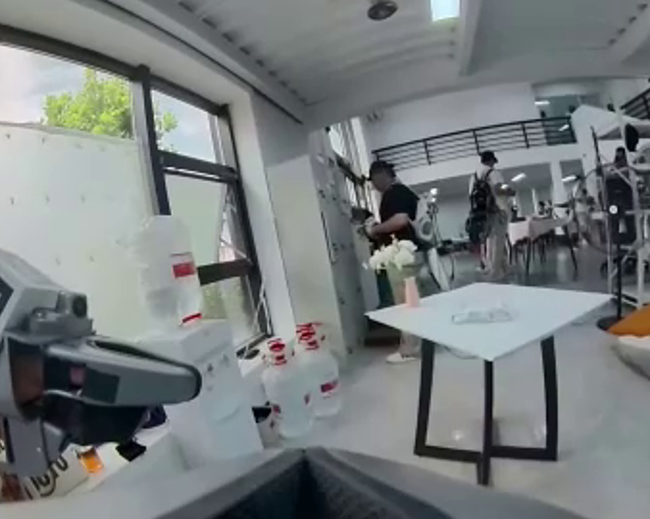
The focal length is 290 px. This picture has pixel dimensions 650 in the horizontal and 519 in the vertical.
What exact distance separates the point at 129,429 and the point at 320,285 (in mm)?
2227

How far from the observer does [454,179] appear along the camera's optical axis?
697.0 cm

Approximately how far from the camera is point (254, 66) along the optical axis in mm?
2431

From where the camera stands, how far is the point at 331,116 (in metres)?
3.50

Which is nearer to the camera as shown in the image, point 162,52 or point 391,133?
point 162,52

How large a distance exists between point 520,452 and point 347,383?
1331 mm

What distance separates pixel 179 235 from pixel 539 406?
2130mm

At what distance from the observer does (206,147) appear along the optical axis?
234.0cm

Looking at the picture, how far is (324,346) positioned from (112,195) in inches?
63.89

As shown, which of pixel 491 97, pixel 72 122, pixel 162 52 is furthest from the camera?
pixel 491 97

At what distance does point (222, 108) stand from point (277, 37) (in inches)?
31.98

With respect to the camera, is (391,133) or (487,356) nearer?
(487,356)

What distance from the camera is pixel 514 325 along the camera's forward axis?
784 mm

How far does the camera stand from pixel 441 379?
1.92 metres

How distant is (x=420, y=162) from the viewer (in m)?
7.08

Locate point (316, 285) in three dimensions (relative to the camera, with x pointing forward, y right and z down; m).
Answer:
(2.408, -0.071, 0.216)

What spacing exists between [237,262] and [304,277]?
23.43 inches

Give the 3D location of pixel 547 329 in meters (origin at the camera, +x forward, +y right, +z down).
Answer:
(0.698, 0.632, 0.179)

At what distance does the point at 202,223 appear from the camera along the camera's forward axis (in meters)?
2.15

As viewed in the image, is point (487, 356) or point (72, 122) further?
point (72, 122)

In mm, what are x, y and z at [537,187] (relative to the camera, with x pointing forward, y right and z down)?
(5539, 4557, -1655)

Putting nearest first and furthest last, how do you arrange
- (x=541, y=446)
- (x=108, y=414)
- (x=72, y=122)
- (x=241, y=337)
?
(x=108, y=414)
(x=541, y=446)
(x=72, y=122)
(x=241, y=337)

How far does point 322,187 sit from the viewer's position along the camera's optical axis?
247.6 cm
